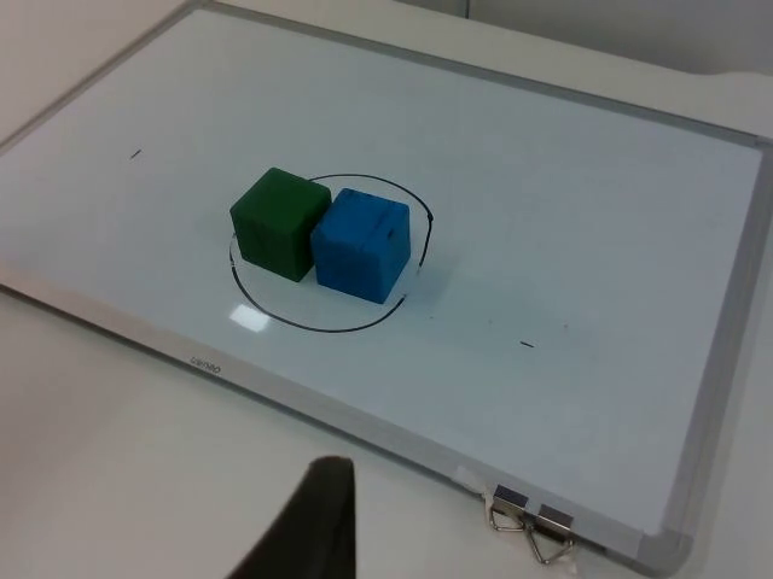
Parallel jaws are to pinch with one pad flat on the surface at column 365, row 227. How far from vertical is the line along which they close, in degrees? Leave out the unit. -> 3
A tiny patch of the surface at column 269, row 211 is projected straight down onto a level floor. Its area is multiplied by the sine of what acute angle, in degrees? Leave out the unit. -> 89
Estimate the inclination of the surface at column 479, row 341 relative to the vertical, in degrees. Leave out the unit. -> 90
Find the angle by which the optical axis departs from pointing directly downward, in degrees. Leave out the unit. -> 42
